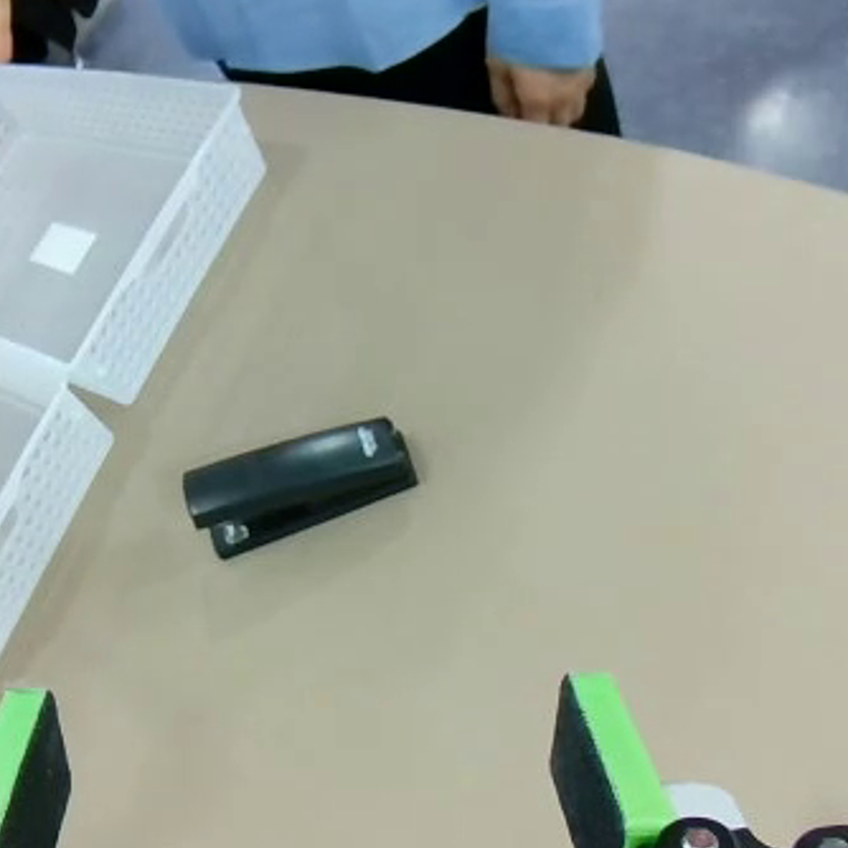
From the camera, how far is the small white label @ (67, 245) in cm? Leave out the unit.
65.7
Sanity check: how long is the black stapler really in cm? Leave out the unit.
11.2
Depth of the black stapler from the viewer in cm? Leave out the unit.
46.4
